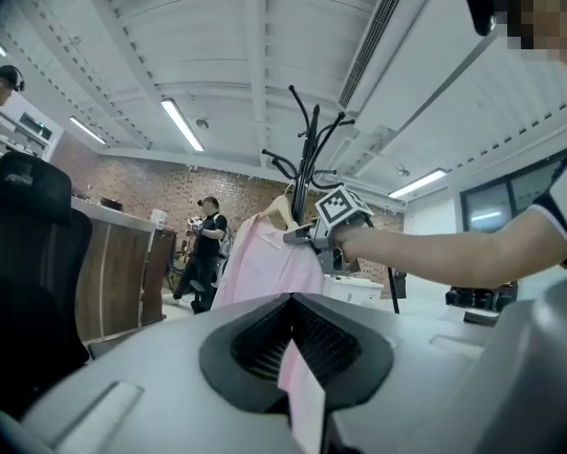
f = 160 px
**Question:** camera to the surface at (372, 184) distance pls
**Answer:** about 303.4 cm

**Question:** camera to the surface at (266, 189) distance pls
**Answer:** about 318.6 cm

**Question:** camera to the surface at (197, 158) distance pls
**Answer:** about 314.6 cm

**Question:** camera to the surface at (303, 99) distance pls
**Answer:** about 162.0 cm

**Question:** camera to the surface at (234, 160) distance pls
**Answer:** about 320.4 cm

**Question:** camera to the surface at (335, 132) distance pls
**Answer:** about 203.4 cm

